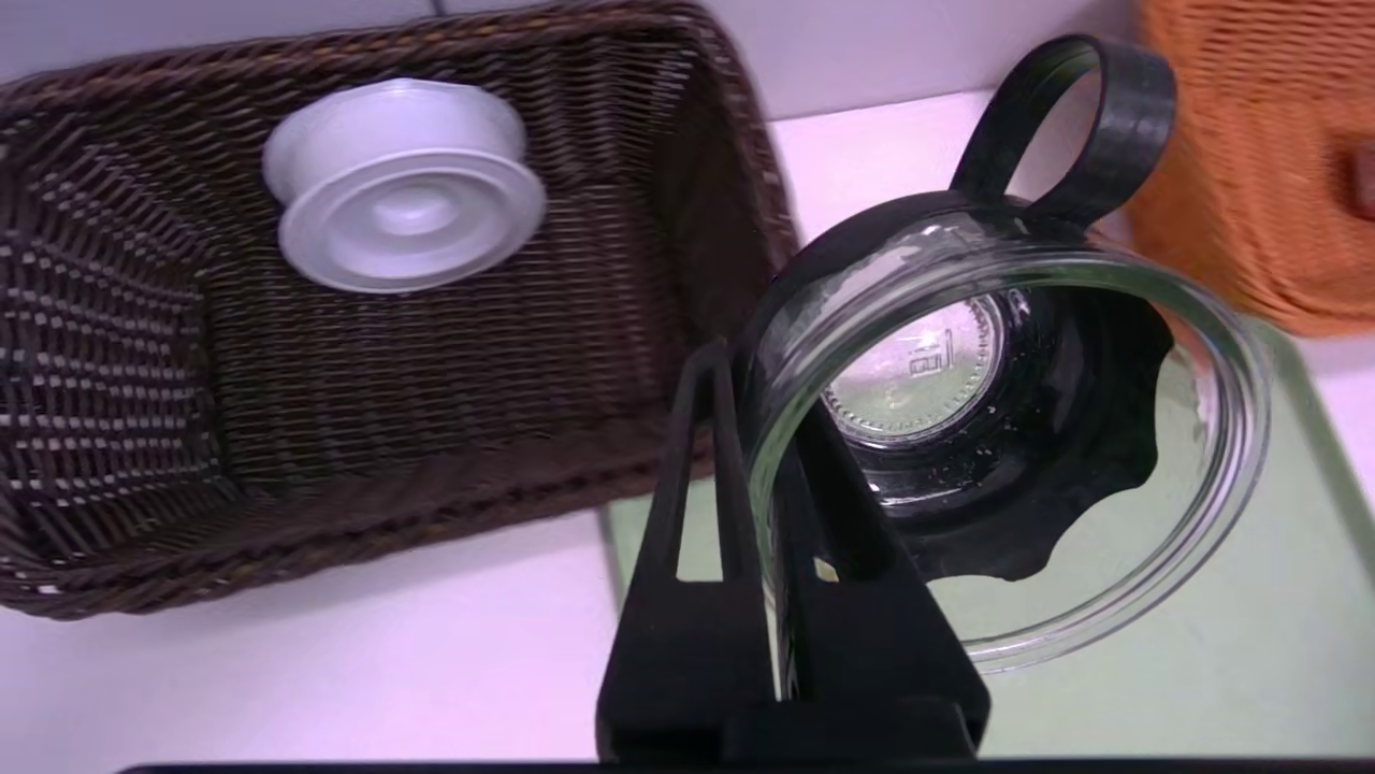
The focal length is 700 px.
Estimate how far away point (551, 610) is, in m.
0.326
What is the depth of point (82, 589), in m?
0.222
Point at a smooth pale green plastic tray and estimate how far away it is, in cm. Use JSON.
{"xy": [1233, 675], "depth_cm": 34.0}
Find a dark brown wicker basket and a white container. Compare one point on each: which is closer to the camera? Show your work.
Dark brown wicker basket: pixel (270, 428), depth ~ 32.5 cm
White container: pixel (403, 184), depth ~ 26.2 cm
Comparison: 26.2 < 32.5
Closer: white container
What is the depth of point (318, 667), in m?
0.312
